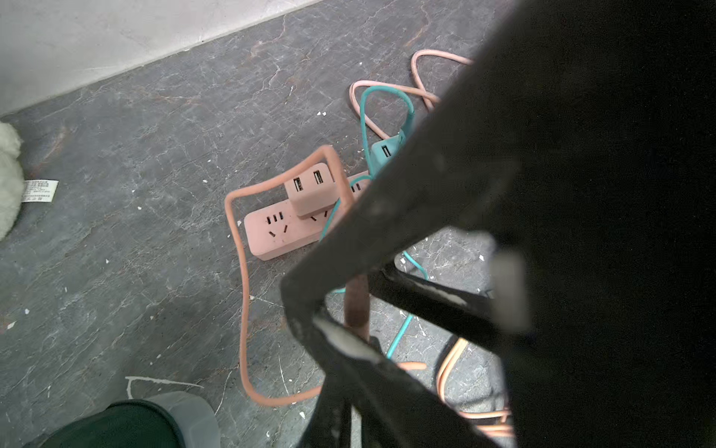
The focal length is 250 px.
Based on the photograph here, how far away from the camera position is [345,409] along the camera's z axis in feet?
0.205

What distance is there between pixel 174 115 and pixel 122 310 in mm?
231

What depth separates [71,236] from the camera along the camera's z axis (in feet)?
0.880

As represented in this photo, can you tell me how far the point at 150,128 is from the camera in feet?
1.067

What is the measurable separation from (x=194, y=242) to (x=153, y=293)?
0.058m

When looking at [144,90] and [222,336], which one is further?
[144,90]

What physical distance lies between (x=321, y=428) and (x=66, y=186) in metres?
0.411

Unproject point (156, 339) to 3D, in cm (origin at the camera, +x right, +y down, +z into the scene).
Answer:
(-18.7, 10.9, 23.3)

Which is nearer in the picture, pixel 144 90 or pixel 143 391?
pixel 143 391

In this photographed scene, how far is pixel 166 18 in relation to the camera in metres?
0.370

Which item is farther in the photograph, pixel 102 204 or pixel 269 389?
pixel 102 204

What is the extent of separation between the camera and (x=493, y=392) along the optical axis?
223 millimetres

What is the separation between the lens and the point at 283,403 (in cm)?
21.6

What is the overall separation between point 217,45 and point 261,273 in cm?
34.9

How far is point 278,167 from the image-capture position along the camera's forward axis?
307 mm

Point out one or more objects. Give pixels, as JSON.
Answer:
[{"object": "pink cable", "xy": [356, 302]}]

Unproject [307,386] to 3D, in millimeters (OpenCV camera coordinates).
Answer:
(-44, 142, 221)

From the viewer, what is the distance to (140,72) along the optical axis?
14.35 inches
